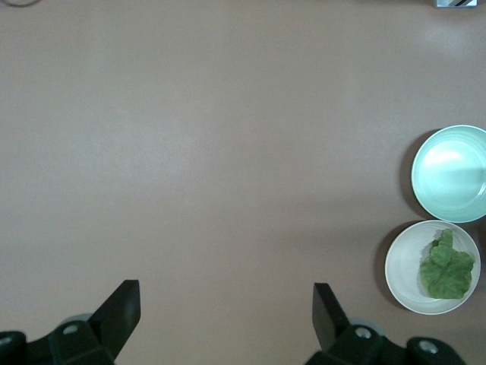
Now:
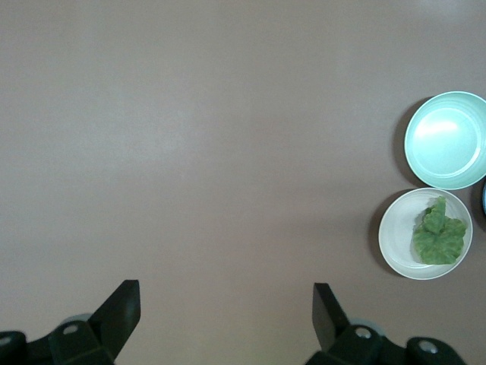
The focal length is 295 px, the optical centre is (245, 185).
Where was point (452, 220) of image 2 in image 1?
[459, 253]
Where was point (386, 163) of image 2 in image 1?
[393, 193]
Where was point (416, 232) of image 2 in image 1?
[423, 264]
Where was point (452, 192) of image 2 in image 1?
[459, 224]
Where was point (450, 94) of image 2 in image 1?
[457, 127]
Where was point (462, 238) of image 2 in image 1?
[469, 272]
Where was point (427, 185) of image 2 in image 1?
[434, 218]
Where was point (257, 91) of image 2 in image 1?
[265, 118]
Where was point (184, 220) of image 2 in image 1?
[187, 245]
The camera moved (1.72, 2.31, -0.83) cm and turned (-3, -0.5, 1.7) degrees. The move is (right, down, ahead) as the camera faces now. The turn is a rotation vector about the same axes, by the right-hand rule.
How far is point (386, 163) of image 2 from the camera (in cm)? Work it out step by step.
Match in image 1: (393, 193)
Lens distortion: small
Corrected for the turn = (393, 193) rotated by (3, 0.5, -1.7) degrees = (396, 173)
Disparity in x = 396 − 386 = 10 px
Pixels from centre = 396 − 245 = 151 px
Depth = (focal length × move right − pixels from centre × move ahead) / disparity = (295 × 1.72 − 151 × (-0.83)) / 10 = (507.4 − (-125.33)) / 10 = 632.73 / 10 = 63.3 cm
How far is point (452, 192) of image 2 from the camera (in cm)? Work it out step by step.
Match in image 1: (459, 224)
Lens distortion: small
Corrected for the turn = (459, 224) rotated by (3, 0.5, -1.7) degrees = (463, 202)
Disparity in x = 463 − 452 = 11 px
Pixels from centre = 463 − 245 = 218 px
Depth = (focal length × move right − pixels from centre × move ahead) / disparity = (295 × 1.72 − 218 × (-0.83)) / 11 = (507.4 − (-180.94)) / 11 = 688.34 / 11 = 62.6 cm
